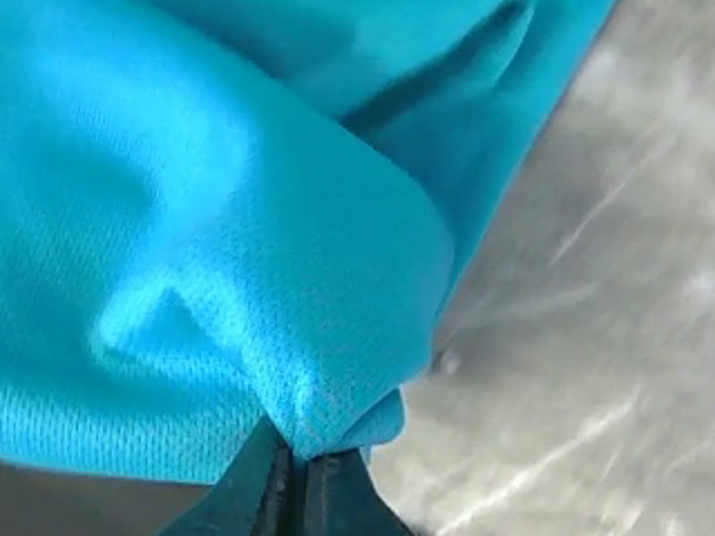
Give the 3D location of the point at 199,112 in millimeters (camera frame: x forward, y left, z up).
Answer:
(166, 30, 29)

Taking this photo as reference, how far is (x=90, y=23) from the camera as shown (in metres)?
0.189

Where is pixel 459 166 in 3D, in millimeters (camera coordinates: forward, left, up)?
(235, -27, 27)

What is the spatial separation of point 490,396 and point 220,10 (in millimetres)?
142

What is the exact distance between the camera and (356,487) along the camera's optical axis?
0.106m

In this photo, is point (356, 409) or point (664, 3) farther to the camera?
point (664, 3)

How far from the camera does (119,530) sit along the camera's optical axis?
0.371m

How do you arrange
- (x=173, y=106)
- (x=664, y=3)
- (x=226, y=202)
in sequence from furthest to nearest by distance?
1. (x=664, y=3)
2. (x=173, y=106)
3. (x=226, y=202)

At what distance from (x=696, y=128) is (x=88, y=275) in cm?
15.3

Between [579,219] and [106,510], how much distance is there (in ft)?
0.787

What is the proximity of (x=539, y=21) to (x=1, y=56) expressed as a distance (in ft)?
0.410

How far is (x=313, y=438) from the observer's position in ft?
0.401

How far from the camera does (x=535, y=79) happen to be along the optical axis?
0.226 meters

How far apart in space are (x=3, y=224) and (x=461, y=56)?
0.398ft

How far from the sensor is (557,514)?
0.290 meters

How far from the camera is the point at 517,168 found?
0.784ft

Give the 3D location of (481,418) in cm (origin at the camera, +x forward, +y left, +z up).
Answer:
(28.4, -4.0, -4.9)

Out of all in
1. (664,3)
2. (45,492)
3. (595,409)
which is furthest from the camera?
(45,492)

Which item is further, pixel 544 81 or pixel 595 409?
pixel 595 409

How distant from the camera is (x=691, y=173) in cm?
22.9

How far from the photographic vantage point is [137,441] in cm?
14.1

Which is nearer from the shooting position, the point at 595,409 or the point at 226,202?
the point at 226,202

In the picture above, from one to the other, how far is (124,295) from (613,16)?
0.141 metres
